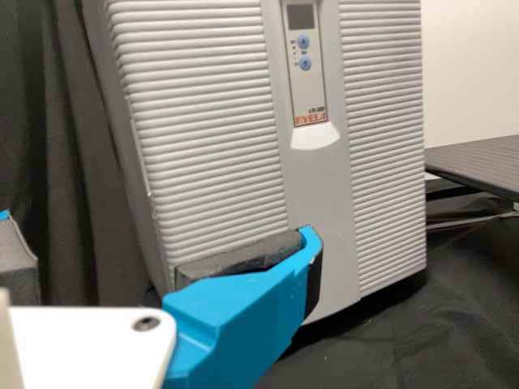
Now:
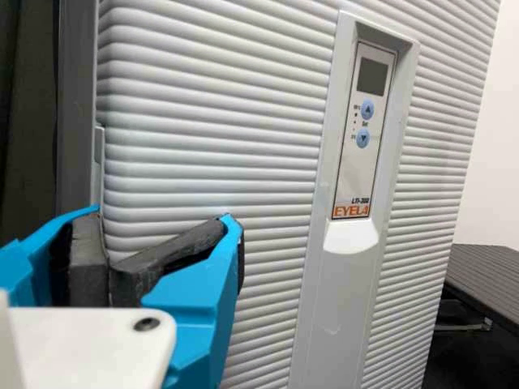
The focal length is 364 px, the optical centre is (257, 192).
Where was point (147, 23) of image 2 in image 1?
[132, 31]
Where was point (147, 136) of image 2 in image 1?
[150, 97]
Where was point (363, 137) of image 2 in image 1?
[305, 62]
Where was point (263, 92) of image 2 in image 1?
[216, 51]
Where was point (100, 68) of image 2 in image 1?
[116, 65]
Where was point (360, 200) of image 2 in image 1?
[316, 109]
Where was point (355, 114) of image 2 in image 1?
[293, 47]
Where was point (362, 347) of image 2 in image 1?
[349, 217]
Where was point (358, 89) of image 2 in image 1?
[290, 29]
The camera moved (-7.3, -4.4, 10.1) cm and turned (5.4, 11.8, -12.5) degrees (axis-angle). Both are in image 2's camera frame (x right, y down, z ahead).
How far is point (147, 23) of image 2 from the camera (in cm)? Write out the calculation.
In image 1: (132, 31)
Lens distortion: small
With the camera's turn undone = (132, 31) rotated by (-5.4, -11.8, 12.5) degrees = (86, 26)
Parallax in x = 86 - 147 = -61 px
Pixels from centre = 86 - 257 = -171 px
Depth = (focal length * move right - pixels from centre * move ahead) / parallax = (364 * (-7.3) - (-171) * 10.1) / (-61) = (-2657.2 - (-1727.1)) / (-61) = -930.1 / (-61) = 15.2 cm
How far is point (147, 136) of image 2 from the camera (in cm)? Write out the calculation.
In image 1: (150, 97)
Lens distortion: small
With the camera's turn undone = (150, 97) rotated by (-5.4, -11.8, 12.5) degrees = (88, 96)
Parallax in x = 88 - 147 = -59 px
Pixels from centre = 88 - 257 = -169 px
Depth = (focal length * move right - pixels from centre * move ahead) / parallax = (364 * (-7.3) - (-169) * 10.1) / (-59) = (-2657.2 - (-1706.9)) / (-59) = -950.3 / (-59) = 16.1 cm
